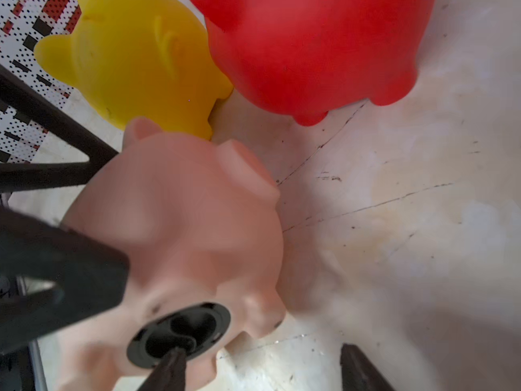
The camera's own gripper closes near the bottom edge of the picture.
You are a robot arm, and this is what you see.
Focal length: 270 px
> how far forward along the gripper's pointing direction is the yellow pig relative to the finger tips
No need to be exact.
136 mm
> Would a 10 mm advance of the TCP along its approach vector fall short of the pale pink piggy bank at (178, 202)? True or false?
true
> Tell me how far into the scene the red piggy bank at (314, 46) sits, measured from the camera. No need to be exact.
117 mm
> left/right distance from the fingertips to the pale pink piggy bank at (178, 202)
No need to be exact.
30 mm left
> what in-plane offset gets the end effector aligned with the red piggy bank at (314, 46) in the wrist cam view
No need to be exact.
23 mm right; 98 mm up
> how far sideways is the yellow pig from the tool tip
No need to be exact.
83 mm left
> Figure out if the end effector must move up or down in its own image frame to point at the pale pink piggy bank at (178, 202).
up
